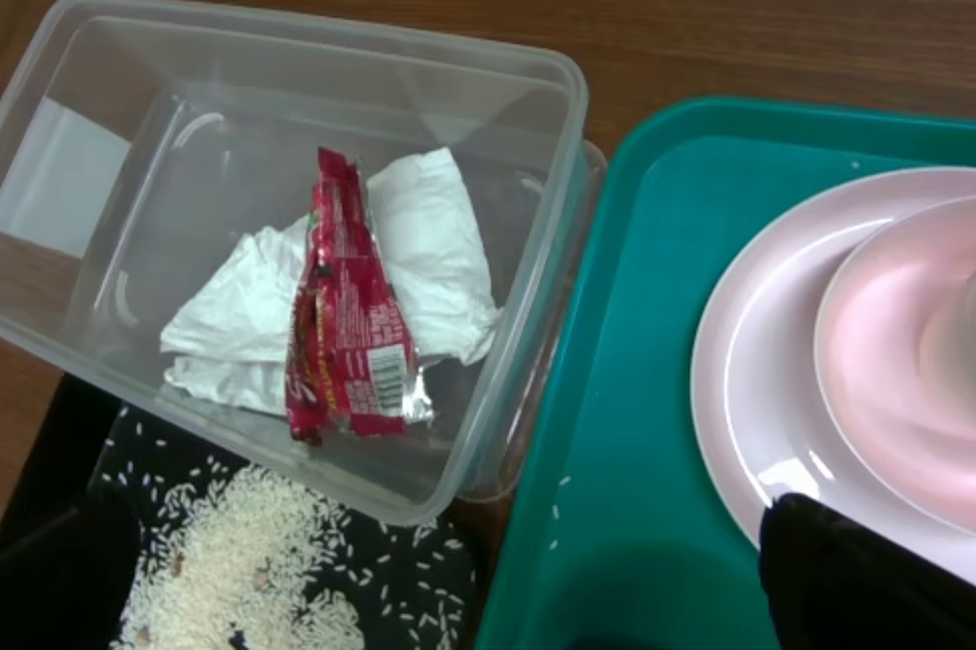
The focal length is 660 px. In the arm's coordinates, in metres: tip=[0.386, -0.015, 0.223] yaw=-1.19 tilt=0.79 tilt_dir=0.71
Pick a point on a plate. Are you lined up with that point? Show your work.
Plate: pixel (775, 451)
Where the gripper would land, going straight down: (602, 493)
Error right in the picture ≈ 0.074 m
Error up in the picture ≈ 0.017 m
Picture right, in the arm's axes = (cos(yaw), sin(yaw)) = (cos(-1.19), sin(-1.19)) = (0.372, -0.928)
Picture up, in the arm's axes = (-sin(yaw), cos(yaw)) = (0.928, 0.372)
Move = error right × picture right + error up × picture up = 0.074 × (0.372, -0.928) + 0.017 × (0.928, 0.372) = (0.043, -0.062) m
Goal = tip + move = (0.386, -0.015) + (0.043, -0.062) = (0.429, -0.077) m
Length of the move = √(0.043² + (-0.062)²) = 0.075 m
Lined up (within 0.02 m)? 0.075 ≥ 0.02, so no
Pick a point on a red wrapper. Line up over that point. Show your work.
Red wrapper: pixel (355, 391)
Where the gripper would land, going straight down: (602, 493)
Error right in the picture ≈ -0.099 m
Error up in the picture ≈ 0.043 m
Picture right, in the arm's axes = (cos(yaw), sin(yaw)) = (cos(-1.19), sin(-1.19)) = (0.372, -0.928)
Picture up, in the arm's axes = (-sin(yaw), cos(yaw)) = (0.928, 0.372)
Move = error right × picture right + error up × picture up = -0.099 × (0.372, -0.928) + 0.043 × (0.928, 0.372) = (0.003, 0.108) m
Goal = tip + move = (0.386, -0.015) + (0.003, 0.108) = (0.389, 0.093) m
Length of the move = √(0.003² + 0.108²) = 0.108 m
Lined up before the move (within 0.02 m)? 0.108 ≥ 0.02, so no
